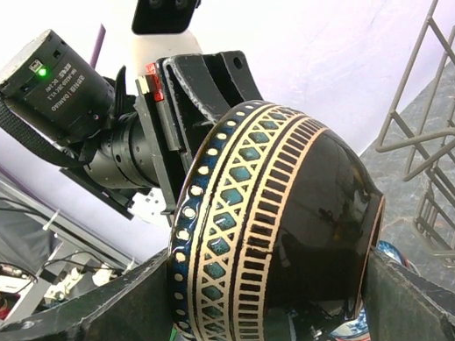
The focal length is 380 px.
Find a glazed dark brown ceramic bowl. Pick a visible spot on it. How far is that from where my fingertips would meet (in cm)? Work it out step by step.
Where the fingertips would meet: pixel (269, 254), depth ≈ 15.0 cm
Glazed dark brown ceramic bowl: pixel (281, 206), depth ≈ 12.0 cm
Ahead = object depth - fingertip depth = 12.0 - 15.0 = -3.0 cm
Right of the fingertips ≈ 0.4 cm
Down from the fingertips ≈ -1.8 cm
Distance = √(ahead² + right² + down²) = √((-3.0)² + 0.4² + (-1.8)²) = 3.5 cm
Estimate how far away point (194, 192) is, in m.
0.122
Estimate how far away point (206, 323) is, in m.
0.125
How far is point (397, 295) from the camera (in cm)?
10.0
